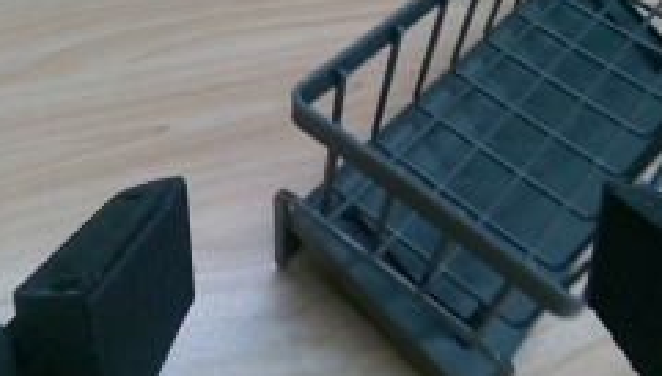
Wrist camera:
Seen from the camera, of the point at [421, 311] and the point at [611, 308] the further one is the point at [421, 311].
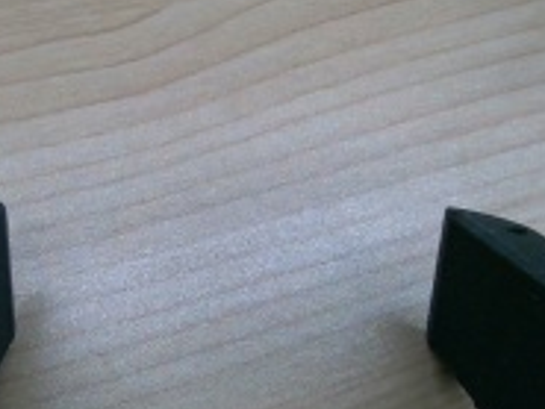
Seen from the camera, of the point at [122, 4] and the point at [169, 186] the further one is the point at [122, 4].
